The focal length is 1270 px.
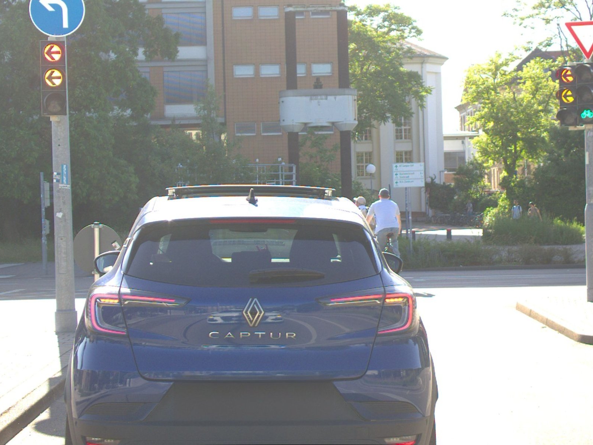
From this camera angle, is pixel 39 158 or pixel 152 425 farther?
pixel 39 158

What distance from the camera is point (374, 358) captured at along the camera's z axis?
5774 mm

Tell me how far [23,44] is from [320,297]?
4677 cm

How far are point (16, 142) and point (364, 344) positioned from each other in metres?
46.8

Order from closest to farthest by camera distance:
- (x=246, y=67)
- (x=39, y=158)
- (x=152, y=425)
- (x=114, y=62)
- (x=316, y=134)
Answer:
(x=152, y=425) → (x=39, y=158) → (x=114, y=62) → (x=316, y=134) → (x=246, y=67)

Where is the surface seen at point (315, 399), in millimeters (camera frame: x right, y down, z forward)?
(83, 770, 5574)

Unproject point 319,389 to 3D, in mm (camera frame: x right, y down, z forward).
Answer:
(104, 749, 5721)

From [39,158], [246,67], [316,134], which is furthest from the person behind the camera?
[246,67]

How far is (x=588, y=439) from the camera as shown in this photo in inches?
325

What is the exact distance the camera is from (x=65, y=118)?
53662 mm

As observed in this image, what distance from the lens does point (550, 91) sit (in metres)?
79.5

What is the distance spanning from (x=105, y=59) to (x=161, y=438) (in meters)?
49.9

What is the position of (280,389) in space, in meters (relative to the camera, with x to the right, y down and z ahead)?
(-0.07, 0.74, 5.64)

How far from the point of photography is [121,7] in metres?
64.7

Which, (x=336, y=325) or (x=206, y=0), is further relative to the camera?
(x=206, y=0)

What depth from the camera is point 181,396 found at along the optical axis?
5674 mm

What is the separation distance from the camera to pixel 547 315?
1595 cm

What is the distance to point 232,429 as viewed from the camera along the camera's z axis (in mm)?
5674

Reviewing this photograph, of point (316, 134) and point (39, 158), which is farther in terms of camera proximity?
point (316, 134)

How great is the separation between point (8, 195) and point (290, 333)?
5301cm

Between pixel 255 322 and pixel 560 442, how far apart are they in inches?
129

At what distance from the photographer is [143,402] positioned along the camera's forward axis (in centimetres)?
565

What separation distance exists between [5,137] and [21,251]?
462 cm
